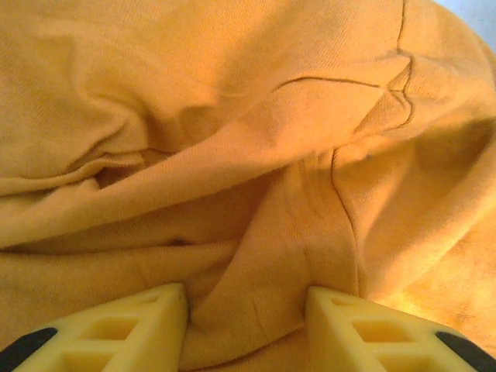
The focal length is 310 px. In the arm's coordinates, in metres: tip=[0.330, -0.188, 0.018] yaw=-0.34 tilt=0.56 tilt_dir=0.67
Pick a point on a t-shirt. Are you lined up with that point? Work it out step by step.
T-shirt: pixel (232, 139)
Spot straight below the gripper: (245, 299)
Offset right in the image ≈ -0.007 m
Offset up in the image ≈ 0.047 m
Image right, in the arm's axes = (cos(yaw), sin(yaw)) = (cos(-0.34), sin(-0.34)) = (0.943, -0.333)
Image up, in the arm's axes = (-sin(yaw), cos(yaw)) = (0.333, 0.943)
Move = offset right × image right + offset up × image up = -0.007 × (0.943, -0.333) + 0.047 × (0.333, 0.943) = (0.009, 0.047) m
Goal = tip + move = (0.330, -0.188) + (0.009, 0.047) = (0.339, -0.141) m
Distance to move = √(0.009² + 0.047²) = 0.048 m
Lined up (within 0.02 m)? 0.048 ≥ 0.02, so no
